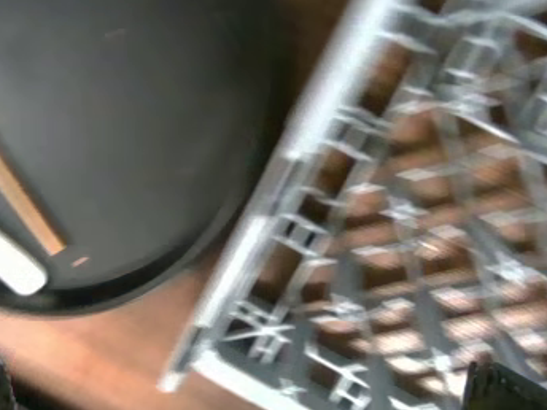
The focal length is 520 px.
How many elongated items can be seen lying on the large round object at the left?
Two items
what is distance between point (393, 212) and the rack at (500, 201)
6.1 centimeters
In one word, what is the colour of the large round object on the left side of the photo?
Black
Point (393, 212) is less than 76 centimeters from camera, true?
yes
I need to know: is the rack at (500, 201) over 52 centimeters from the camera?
no
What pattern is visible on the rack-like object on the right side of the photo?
It has an open lattice pattern of crossing bars.
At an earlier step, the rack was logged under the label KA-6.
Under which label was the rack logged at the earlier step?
Label KA-6
